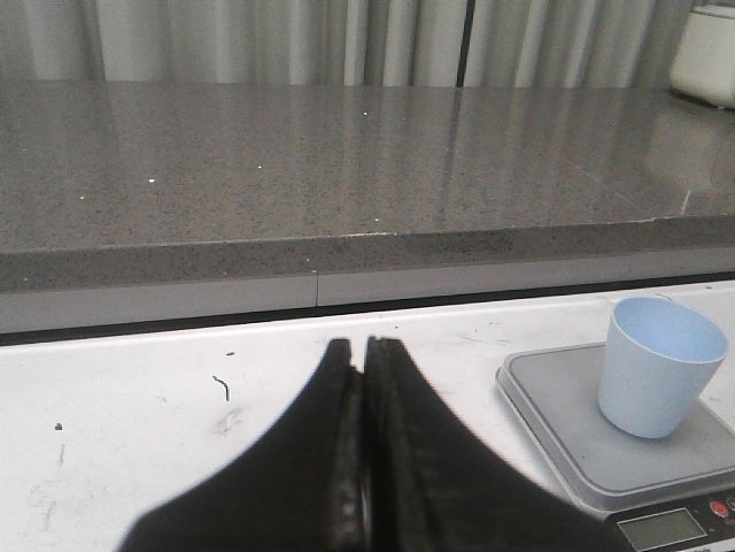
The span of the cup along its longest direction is ten centimetres.
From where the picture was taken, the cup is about thirty-seven centimetres away.
